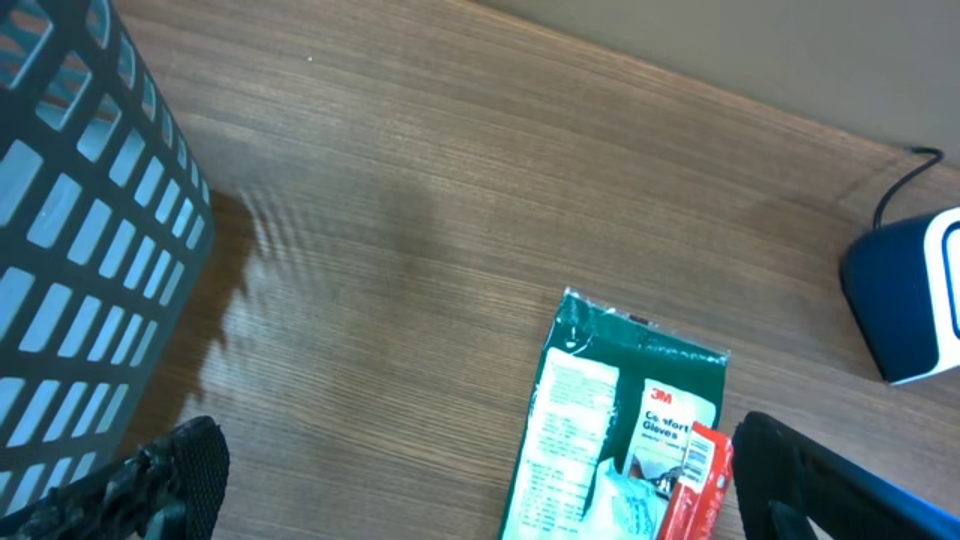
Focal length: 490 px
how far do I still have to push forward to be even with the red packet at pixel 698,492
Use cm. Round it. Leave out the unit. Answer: 16
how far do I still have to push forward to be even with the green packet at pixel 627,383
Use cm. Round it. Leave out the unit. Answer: 20
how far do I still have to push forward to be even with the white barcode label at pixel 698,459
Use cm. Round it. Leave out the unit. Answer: 17
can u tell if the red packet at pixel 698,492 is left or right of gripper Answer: right
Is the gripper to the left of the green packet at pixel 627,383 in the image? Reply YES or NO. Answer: YES
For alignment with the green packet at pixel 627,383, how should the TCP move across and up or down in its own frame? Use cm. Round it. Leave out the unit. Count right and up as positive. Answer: 10, -15
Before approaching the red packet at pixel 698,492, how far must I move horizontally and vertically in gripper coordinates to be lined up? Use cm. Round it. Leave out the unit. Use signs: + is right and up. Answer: 15, -21
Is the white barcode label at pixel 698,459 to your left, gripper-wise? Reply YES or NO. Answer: NO
